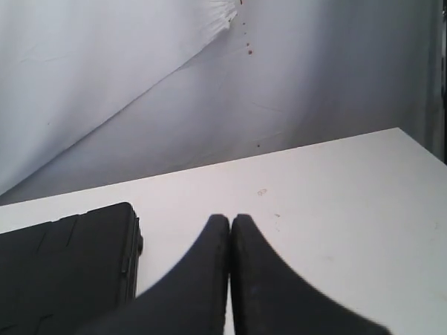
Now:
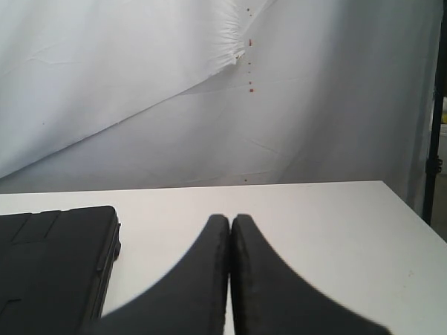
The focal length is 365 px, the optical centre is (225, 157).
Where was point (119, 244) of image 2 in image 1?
[141, 238]
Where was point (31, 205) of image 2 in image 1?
[51, 212]
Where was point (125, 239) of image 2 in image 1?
[146, 231]
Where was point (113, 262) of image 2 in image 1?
[138, 257]
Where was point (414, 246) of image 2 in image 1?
[438, 195]
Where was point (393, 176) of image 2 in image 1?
[410, 116]
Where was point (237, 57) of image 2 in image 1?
[230, 20]
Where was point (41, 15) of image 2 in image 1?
[21, 14]
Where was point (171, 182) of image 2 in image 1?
[184, 159]
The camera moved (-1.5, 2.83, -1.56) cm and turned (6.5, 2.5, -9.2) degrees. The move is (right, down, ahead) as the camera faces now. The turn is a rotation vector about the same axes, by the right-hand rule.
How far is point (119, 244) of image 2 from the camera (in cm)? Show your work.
In image 1: (141, 238)
Lens distortion: small
With the camera's turn undone = (141, 238) rotated by (-6.5, -2.5, 9.2) degrees = (105, 267)
Shift in y = 267 - 244 = 23 px
Pixels from centre = 267 - 157 = 110 px
Depth = (focal length * move down - pixels from centre * move ahead) / shift = (365 * 2.83 - 110 * (-1.56)) / 23 = (1032.95 - (-171.6)) / 23 = 1204.55 / 23 = 52.4 cm
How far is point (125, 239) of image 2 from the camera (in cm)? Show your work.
In image 1: (146, 231)
Lens distortion: small
With the camera's turn undone = (146, 231) rotated by (-6.5, -2.5, 9.2) degrees = (112, 261)
Shift in y = 261 - 239 = 22 px
Pixels from centre = 261 - 157 = 104 px
Depth = (focal length * move down - pixels from centre * move ahead) / shift = (365 * 2.83 - 104 * (-1.56)) / 22 = (1032.95 - (-162.24)) / 22 = 1195.19 / 22 = 54.3 cm
